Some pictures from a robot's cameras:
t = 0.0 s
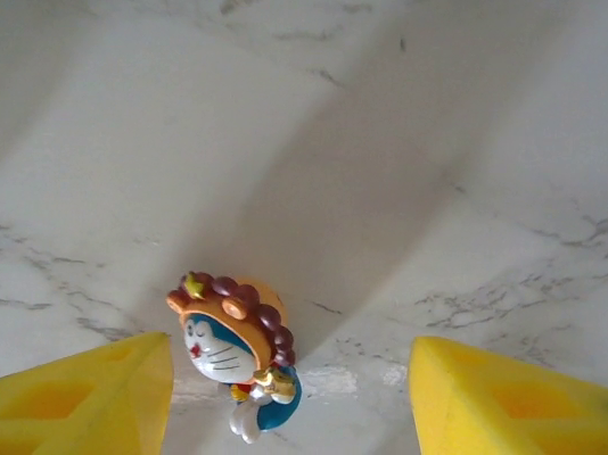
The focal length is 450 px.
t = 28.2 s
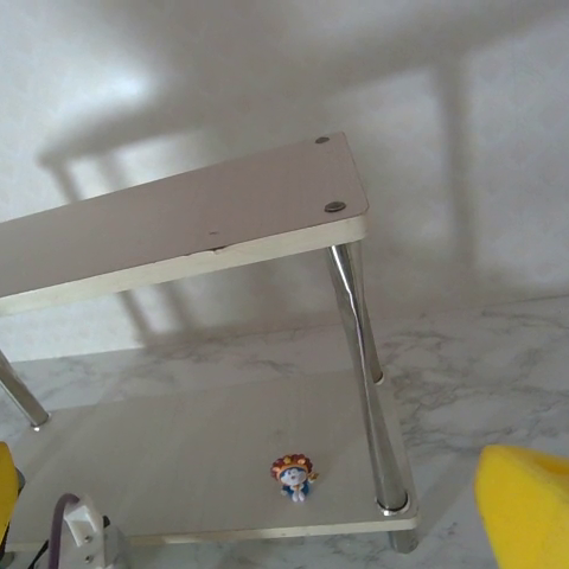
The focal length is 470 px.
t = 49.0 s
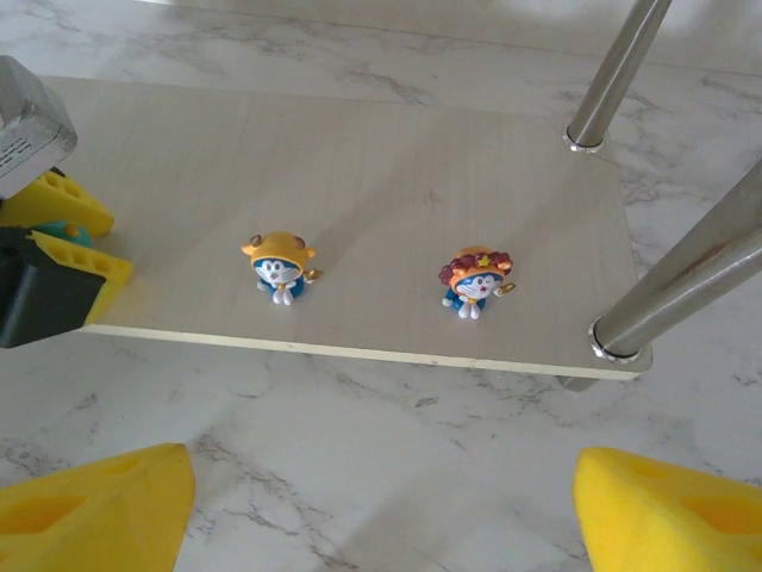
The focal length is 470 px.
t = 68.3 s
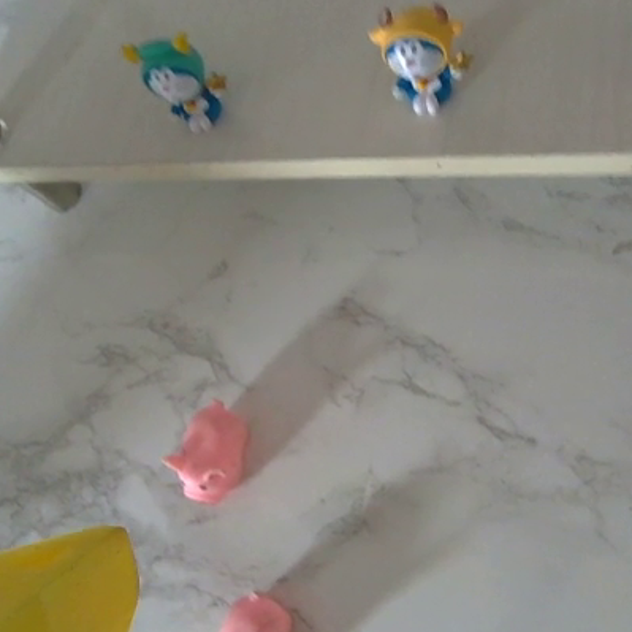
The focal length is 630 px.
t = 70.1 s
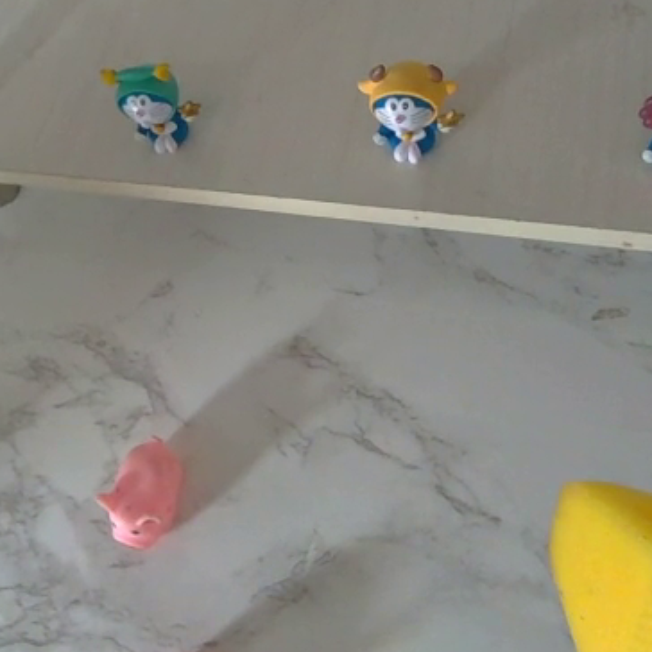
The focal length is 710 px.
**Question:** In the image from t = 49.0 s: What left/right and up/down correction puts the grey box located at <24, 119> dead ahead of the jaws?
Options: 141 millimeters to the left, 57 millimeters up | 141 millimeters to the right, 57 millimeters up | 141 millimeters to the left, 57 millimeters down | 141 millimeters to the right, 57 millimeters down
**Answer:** 141 millimeters to the left, 57 millimeters up

